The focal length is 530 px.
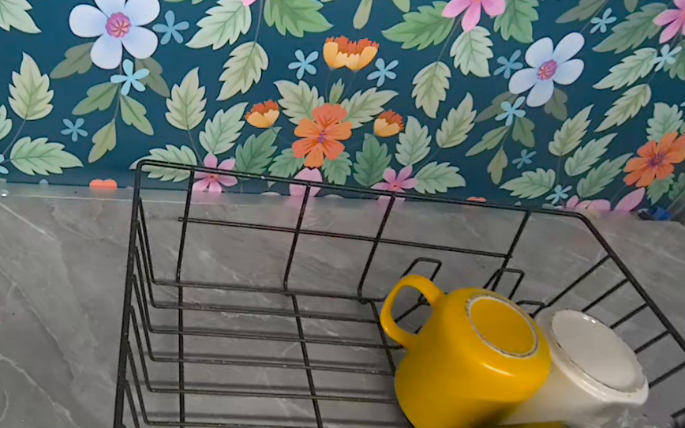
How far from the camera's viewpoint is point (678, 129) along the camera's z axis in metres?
0.84

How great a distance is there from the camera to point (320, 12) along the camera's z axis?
1.789 feet

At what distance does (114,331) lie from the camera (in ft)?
1.46

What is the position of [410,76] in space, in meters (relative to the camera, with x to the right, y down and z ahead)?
(0.070, -0.148, 0.639)

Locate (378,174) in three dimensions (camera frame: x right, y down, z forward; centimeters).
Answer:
(3.8, -5.0, 71.9)

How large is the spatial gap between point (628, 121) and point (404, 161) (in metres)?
0.30

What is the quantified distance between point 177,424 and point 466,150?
19.47 inches

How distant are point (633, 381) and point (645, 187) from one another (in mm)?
508

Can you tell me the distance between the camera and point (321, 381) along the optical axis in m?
0.49

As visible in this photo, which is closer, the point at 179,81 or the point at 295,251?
the point at 179,81

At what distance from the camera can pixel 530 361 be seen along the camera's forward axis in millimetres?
421

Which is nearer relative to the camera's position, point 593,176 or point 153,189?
point 153,189

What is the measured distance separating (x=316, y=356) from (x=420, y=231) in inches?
9.65

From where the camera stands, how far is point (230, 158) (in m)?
0.62

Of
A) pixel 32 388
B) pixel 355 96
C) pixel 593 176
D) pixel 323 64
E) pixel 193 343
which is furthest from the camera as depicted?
pixel 593 176

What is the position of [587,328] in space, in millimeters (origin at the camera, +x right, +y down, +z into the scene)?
(184, 82, 497)

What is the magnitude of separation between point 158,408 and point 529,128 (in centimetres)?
56.4

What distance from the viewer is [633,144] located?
834mm

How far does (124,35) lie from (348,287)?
13.28 inches

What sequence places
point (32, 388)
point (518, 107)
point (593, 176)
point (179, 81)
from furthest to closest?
point (593, 176) → point (518, 107) → point (179, 81) → point (32, 388)

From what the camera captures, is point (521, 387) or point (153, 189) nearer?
point (521, 387)

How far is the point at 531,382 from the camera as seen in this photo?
1.361 ft

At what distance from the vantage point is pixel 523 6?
62.8 cm
